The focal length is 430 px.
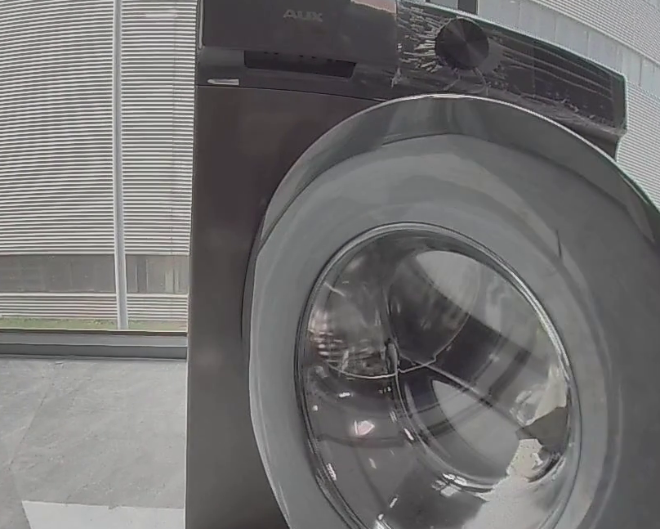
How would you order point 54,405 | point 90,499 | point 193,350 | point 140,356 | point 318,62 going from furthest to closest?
point 140,356 > point 54,405 > point 90,499 > point 193,350 > point 318,62

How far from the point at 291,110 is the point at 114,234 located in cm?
89.8

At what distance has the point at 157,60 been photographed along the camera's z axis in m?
1.06

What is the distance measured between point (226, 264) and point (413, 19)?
0.36m

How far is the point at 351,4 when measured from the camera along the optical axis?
1.479 ft

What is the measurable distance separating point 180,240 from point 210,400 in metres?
0.76

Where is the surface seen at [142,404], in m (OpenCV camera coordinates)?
(-0.476, 0.360, 0.988)

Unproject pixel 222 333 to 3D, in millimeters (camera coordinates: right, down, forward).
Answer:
(-133, 86, 521)

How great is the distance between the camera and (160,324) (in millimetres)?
1262

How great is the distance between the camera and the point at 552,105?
0.54 m

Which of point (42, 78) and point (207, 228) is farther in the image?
point (42, 78)

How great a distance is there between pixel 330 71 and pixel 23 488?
2.941 ft

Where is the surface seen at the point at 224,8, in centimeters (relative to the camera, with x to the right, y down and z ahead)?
(-9.5, -27.3, 41.5)

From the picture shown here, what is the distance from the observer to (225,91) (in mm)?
443

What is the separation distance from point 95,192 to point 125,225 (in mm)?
129

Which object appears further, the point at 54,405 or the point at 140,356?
the point at 140,356

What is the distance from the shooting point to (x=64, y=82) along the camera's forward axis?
3.264 feet

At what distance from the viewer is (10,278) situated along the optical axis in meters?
1.08

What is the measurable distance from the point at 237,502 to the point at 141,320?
0.80m

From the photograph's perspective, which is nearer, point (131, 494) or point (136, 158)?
point (131, 494)

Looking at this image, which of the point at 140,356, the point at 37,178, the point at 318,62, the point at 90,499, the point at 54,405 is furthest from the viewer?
the point at 140,356

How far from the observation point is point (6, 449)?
0.70 meters

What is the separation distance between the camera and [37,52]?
948mm
